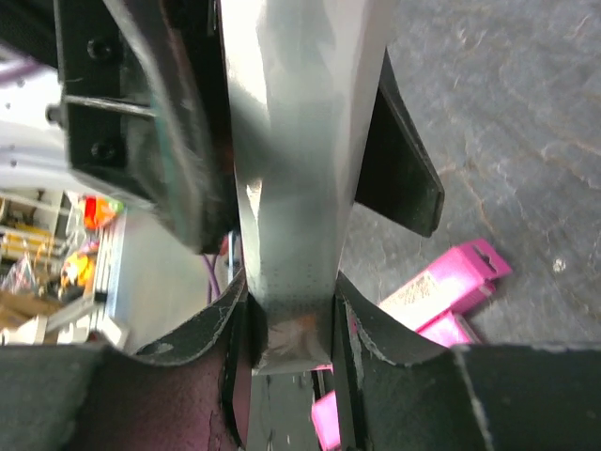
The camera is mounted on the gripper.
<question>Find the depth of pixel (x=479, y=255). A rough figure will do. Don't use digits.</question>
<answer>Thirty centimetres</answer>
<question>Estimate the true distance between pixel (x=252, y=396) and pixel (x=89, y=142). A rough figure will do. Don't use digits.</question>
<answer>Nine centimetres</answer>
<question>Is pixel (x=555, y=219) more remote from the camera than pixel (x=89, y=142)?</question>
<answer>Yes</answer>
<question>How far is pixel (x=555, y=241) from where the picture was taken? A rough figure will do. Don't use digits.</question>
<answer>Twenty-eight centimetres</answer>
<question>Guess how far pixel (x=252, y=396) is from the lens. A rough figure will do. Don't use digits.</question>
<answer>Nine centimetres</answer>
